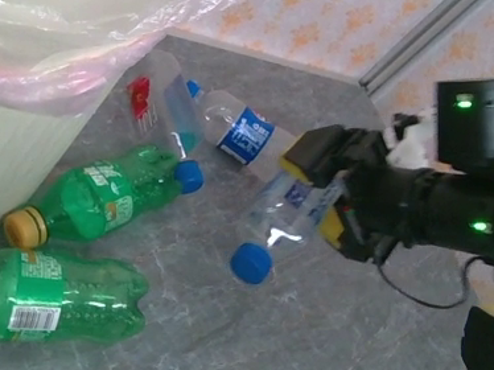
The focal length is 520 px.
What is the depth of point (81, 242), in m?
0.444
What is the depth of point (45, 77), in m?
0.240
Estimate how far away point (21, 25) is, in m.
0.199
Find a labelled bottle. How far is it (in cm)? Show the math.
Pixel: (237, 130)
Edge pixels: (219, 148), (246, 107)
Size in the image = √((246 - 219)² + (148 - 107)²) = 49 px
True size ≈ 5.5 cm
Distance = focal length · true size / size in the image = 520 · 5.5 / 49 = 58.4 cm
